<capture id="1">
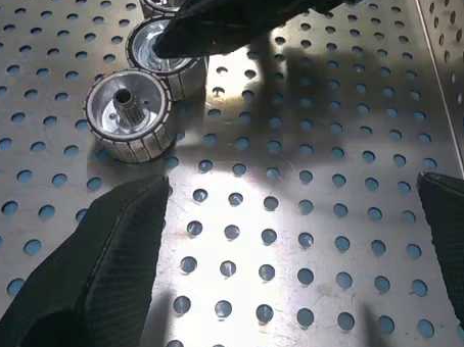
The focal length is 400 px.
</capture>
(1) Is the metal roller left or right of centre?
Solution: Left
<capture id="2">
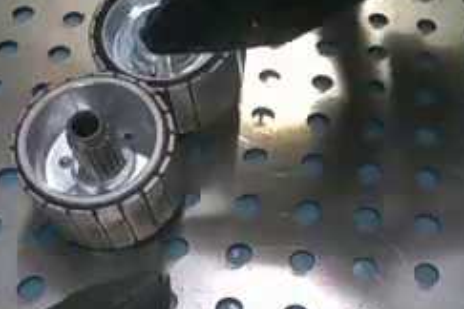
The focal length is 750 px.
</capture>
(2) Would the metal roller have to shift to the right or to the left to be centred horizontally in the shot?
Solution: Right
